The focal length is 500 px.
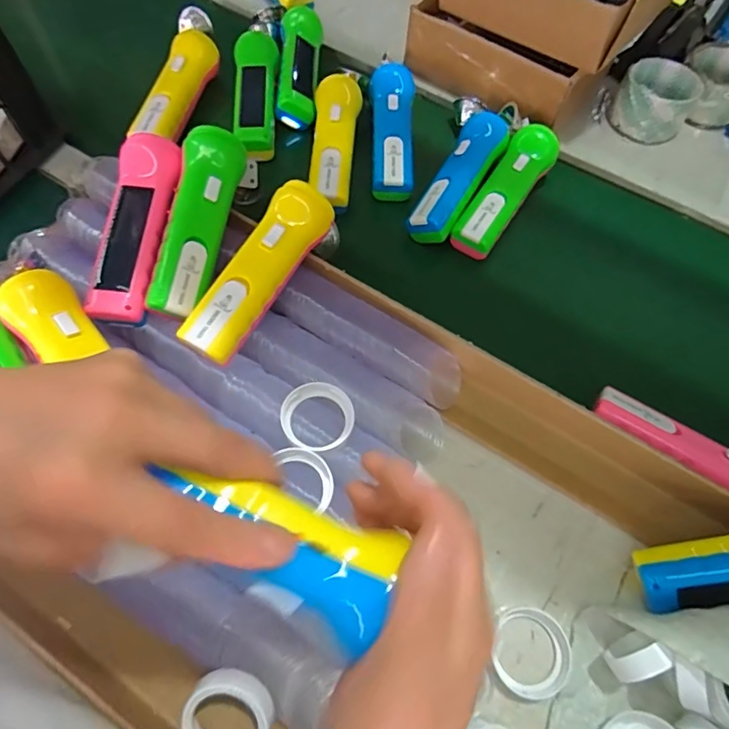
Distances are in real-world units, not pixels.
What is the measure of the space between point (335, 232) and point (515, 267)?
0.664 feet

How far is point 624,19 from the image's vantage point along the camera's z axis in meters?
0.47

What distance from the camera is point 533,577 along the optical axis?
367 mm

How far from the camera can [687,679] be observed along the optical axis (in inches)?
11.47

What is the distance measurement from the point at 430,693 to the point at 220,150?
400mm

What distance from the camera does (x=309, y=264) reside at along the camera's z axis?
425mm

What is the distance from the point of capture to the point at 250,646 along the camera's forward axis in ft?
1.06

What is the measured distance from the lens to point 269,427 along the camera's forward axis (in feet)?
1.28

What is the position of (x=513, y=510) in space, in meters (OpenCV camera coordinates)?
(0.115, 0.113, 0.387)

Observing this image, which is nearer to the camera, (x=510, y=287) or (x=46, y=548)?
(x=46, y=548)

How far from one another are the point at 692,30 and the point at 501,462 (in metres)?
0.61

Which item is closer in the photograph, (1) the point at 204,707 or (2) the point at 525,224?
(1) the point at 204,707

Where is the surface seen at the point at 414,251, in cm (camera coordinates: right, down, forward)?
(5.6, -12.6, 55.4)

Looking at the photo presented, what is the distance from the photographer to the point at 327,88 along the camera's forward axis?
550mm

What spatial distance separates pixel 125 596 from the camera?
32.3cm

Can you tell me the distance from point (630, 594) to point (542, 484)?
9.4cm

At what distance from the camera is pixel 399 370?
0.41 meters

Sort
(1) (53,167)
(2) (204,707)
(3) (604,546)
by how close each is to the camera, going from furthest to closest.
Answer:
1. (1) (53,167)
2. (3) (604,546)
3. (2) (204,707)

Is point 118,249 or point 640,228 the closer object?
point 118,249

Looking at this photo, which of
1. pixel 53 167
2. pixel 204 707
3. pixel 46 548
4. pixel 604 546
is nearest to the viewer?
pixel 46 548

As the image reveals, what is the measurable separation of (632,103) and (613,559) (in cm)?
49.4

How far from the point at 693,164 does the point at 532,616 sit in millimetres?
537

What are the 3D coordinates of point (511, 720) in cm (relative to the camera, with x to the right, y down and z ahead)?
(9.8, 23.7, 33.3)
